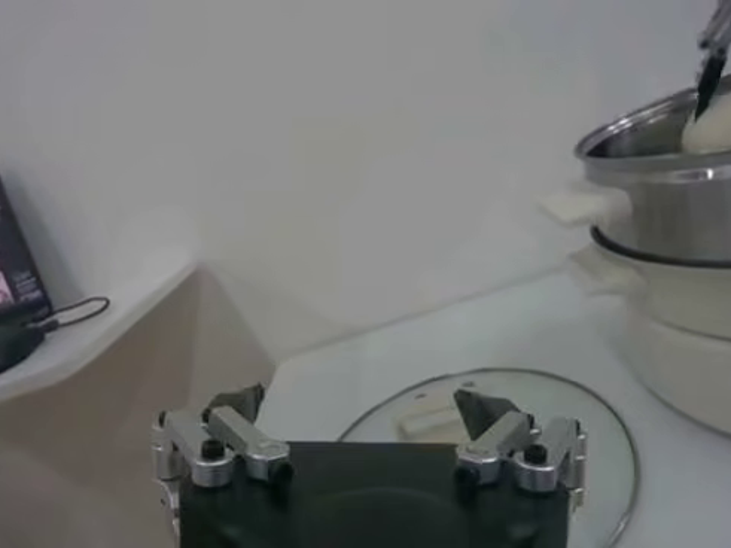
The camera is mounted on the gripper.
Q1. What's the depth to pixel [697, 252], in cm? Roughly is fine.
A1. 31 centimeters.

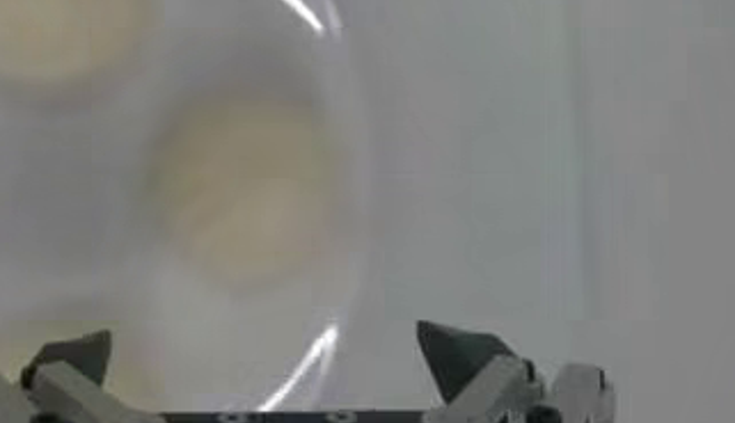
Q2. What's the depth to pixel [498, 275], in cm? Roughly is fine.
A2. 43 centimeters.

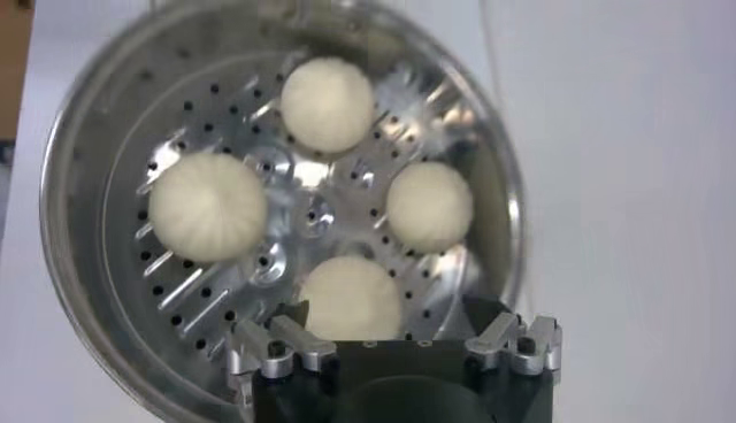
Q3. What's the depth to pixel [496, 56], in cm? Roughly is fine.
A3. 61 centimeters.

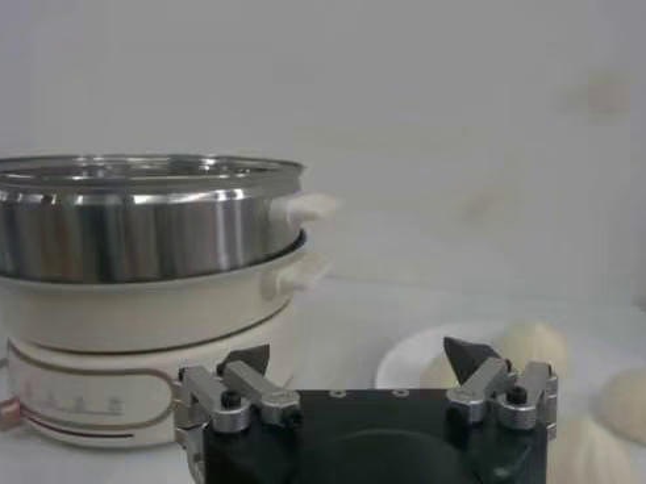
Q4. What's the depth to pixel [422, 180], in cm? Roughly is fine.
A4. 70 centimeters.

